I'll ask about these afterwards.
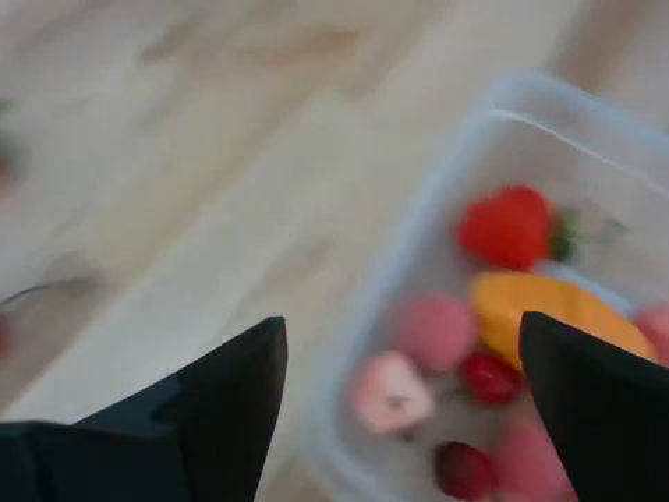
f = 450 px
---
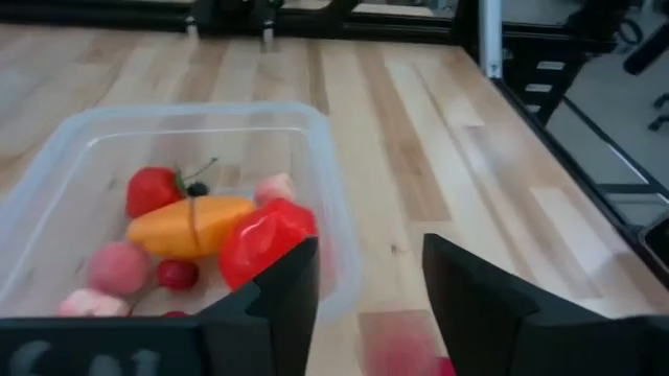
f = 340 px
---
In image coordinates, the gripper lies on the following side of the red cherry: right.
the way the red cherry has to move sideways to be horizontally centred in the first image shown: left.
